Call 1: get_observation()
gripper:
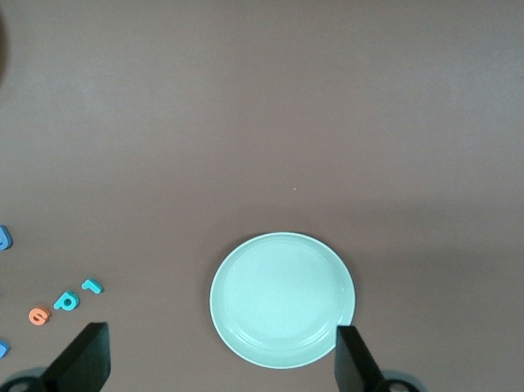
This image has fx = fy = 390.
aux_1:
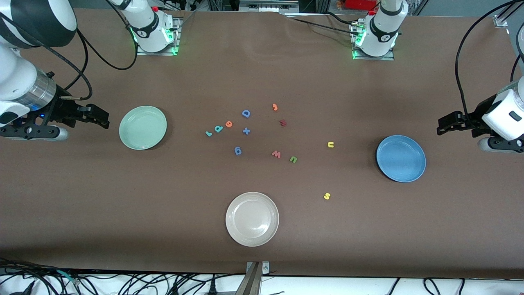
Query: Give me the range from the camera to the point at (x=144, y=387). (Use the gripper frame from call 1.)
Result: 57.3 cm.
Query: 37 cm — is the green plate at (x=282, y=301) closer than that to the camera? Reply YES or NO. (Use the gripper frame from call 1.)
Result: NO.
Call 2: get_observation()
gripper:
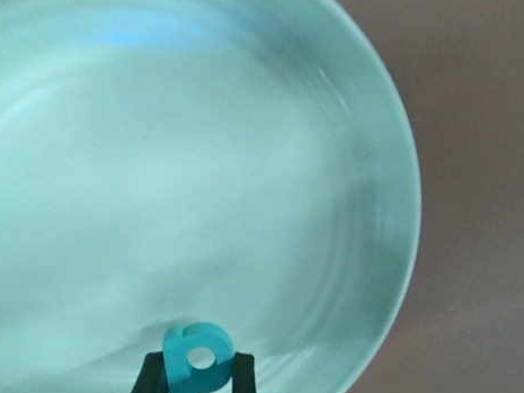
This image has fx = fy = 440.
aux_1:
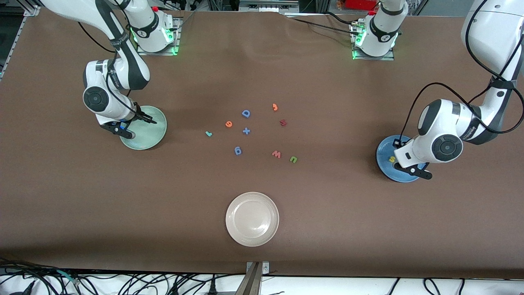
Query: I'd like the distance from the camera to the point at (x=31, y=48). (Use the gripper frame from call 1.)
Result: 49.5 cm.
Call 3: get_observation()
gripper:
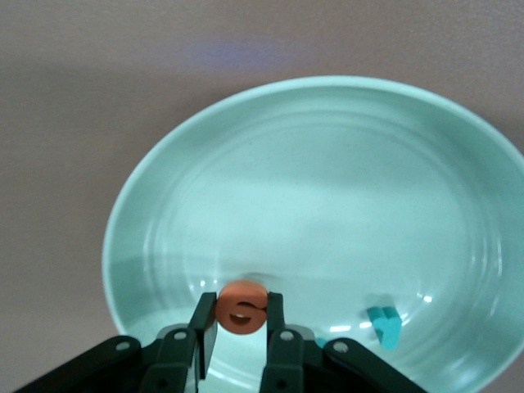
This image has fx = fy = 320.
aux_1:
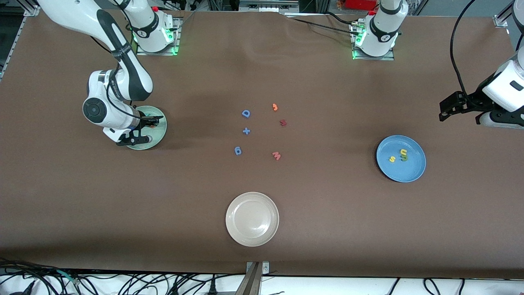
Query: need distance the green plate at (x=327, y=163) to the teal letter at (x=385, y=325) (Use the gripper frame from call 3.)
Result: 9.5 cm.
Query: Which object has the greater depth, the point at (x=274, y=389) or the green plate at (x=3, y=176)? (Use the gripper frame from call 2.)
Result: The point at (x=274, y=389).
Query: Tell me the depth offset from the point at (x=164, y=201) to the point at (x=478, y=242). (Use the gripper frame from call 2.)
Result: 4.3 cm.
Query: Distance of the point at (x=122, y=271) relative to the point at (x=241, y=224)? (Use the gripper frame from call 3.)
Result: 6.1 cm.
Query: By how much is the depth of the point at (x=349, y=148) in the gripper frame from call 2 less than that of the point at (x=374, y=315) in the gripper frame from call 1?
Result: 40.3 cm.
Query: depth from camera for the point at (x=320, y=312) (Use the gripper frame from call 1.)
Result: 55.3 cm.
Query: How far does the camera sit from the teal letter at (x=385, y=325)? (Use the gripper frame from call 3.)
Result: 16.8 cm.
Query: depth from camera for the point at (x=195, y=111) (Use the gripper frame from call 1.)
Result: 51.1 cm.
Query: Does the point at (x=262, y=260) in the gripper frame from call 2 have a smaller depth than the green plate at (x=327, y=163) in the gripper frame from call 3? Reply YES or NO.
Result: NO.
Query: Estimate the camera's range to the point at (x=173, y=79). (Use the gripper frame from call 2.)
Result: 14.0 cm.
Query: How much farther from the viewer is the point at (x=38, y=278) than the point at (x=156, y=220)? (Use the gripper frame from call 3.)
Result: 3.2 cm.
